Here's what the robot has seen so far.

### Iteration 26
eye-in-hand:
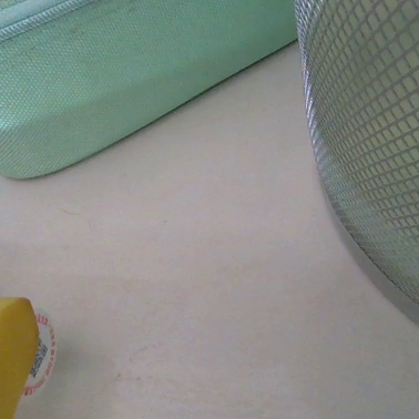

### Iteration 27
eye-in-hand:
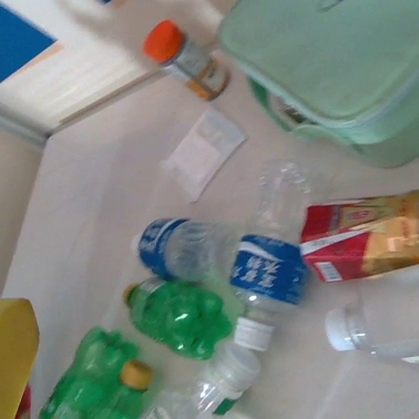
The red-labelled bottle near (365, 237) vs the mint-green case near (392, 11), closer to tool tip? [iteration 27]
The red-labelled bottle.


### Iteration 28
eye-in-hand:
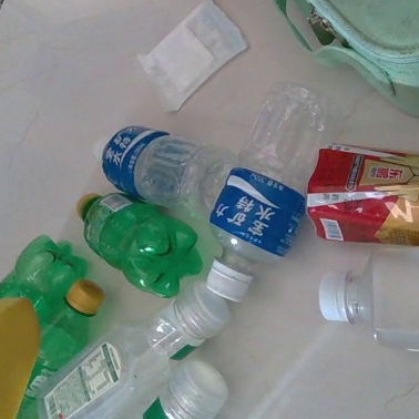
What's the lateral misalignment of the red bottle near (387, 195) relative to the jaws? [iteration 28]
Best guess: 8 centimetres to the right.


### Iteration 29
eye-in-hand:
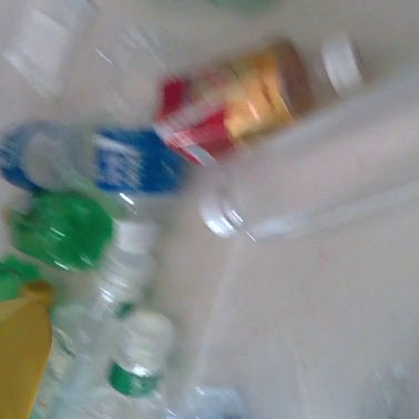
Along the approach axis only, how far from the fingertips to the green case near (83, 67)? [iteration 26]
Roughly 12 centimetres ahead of the tips.

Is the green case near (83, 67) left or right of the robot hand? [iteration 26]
Looks like left.

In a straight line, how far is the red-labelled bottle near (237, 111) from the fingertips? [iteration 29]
Close to 17 centimetres.

